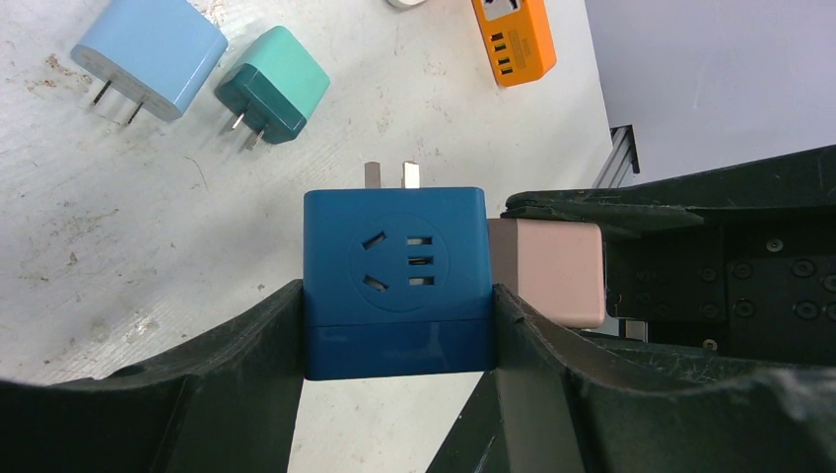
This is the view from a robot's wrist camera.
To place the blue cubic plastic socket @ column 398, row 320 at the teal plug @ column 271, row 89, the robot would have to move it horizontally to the left in the image.
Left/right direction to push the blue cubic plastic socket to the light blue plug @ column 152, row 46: left.
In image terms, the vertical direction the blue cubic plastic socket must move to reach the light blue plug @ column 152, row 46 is up.
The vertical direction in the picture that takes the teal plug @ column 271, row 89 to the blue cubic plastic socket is down.
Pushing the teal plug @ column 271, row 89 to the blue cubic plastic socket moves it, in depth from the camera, closer
